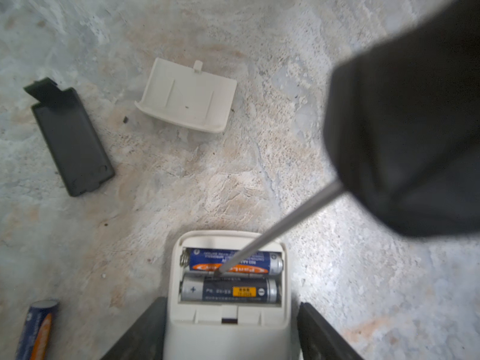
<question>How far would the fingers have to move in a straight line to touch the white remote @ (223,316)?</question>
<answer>1.2 cm.</answer>
